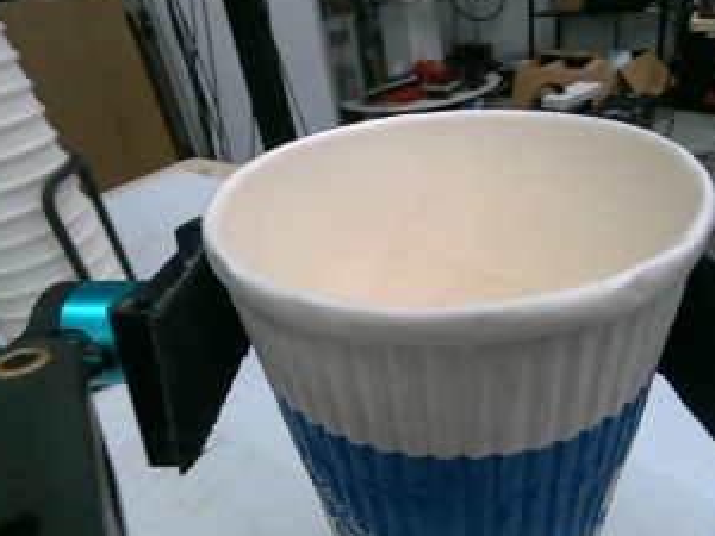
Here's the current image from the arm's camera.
Q: From the camera's viewpoint, is pixel [210, 384] closer in than pixel [253, 94]? Answer in JSON.
A: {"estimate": true}
Q: What is the depth value of pixel [294, 248] in meters? Answer in JSON.
A: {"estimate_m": 0.093}
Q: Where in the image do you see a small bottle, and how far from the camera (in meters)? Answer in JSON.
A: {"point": null, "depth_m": null}
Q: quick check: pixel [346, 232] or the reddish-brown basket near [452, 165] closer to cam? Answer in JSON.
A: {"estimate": null}
